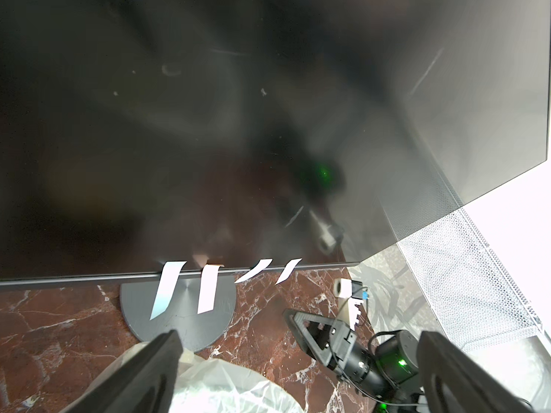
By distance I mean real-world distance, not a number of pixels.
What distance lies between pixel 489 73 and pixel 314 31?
13.5 cm

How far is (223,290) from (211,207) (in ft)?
1.14

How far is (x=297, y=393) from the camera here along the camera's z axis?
0.50m

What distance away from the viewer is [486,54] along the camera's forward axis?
13.7 centimetres

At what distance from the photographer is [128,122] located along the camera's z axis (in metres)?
0.12

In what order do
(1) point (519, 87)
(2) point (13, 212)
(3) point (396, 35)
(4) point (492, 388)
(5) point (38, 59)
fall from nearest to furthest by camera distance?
(4) point (492, 388), (5) point (38, 59), (3) point (396, 35), (2) point (13, 212), (1) point (519, 87)

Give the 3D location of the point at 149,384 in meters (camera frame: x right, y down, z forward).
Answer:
(-0.038, 0.052, 0.082)

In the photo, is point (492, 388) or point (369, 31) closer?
point (492, 388)

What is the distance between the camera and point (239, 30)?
0.319 feet

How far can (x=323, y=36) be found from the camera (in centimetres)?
10.6

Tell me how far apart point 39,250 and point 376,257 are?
84.0cm

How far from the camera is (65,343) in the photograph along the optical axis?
13.81 inches

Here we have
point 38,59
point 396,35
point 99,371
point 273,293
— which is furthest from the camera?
point 273,293

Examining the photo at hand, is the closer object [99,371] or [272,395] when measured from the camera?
[272,395]

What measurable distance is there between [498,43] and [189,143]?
0.18 metres

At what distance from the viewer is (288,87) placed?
0.12 metres

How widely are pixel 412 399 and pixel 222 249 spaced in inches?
14.99

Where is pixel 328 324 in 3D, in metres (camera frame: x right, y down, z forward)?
(0.087, 0.178, 0.398)

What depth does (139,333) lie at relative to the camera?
391 millimetres

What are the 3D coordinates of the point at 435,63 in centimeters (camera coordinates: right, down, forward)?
(9.1, -7.6, 13.3)

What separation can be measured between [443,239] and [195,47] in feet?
2.61

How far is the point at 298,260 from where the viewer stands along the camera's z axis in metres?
0.39

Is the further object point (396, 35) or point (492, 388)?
point (396, 35)
